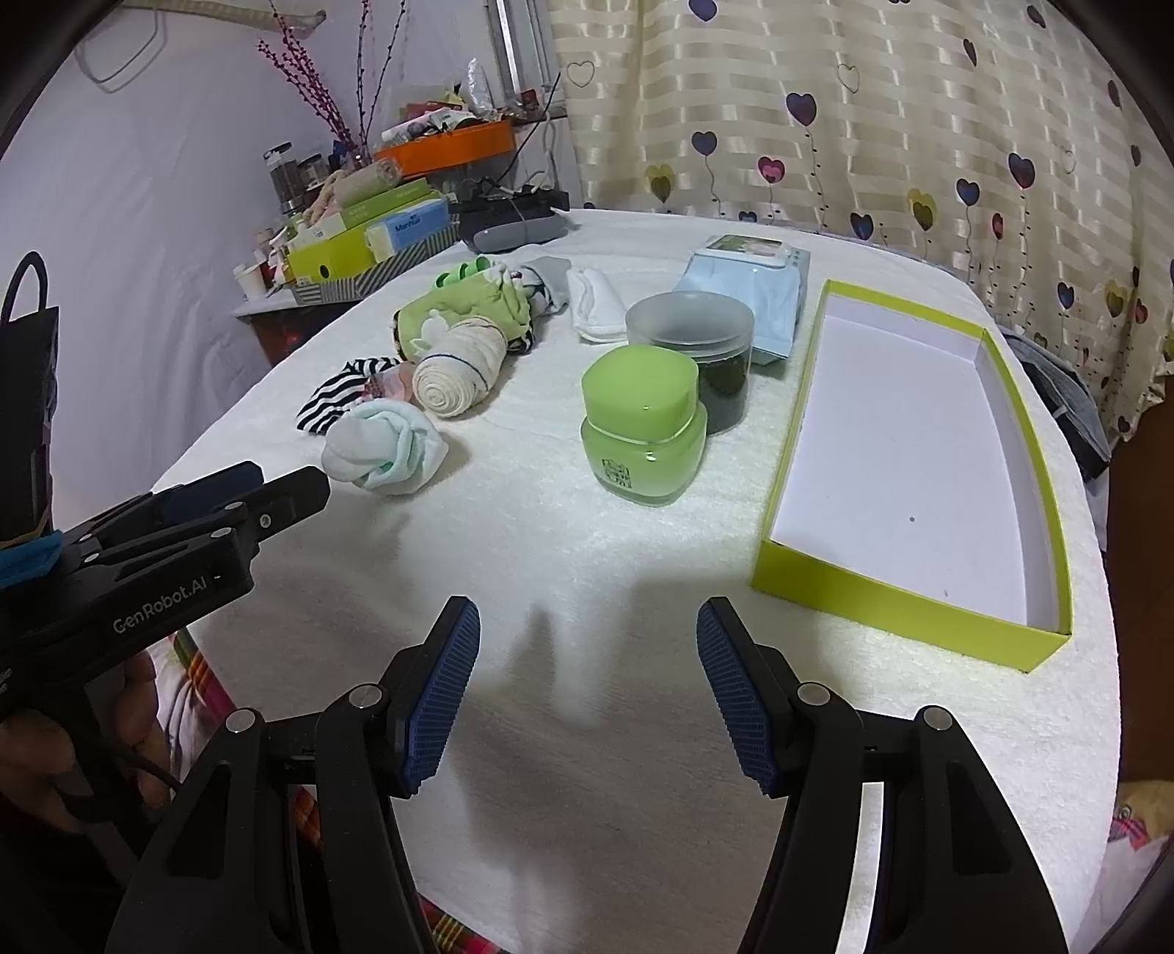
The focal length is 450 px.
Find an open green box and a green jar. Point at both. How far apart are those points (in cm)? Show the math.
Open green box: at (907, 595), depth ≈ 12.8 cm
Green jar: at (646, 434), depth ≈ 18.2 cm
Difference in the image plane ≈ 10.8 cm
Depth difference = 18.2 - 12.8 = 5.4 cm
Straight-line distance = sqrt(difference in the image plane^2 + depth difference^2) = sqrt(10.8^2 + 5.4^2) = 12.1 cm
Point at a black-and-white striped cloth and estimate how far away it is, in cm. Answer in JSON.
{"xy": [334, 393], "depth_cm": 29.6}
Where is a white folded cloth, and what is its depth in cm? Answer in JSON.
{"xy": [596, 301], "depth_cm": 33.2}
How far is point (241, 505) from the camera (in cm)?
12.1
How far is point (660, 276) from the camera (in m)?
0.408
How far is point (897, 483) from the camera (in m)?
0.196
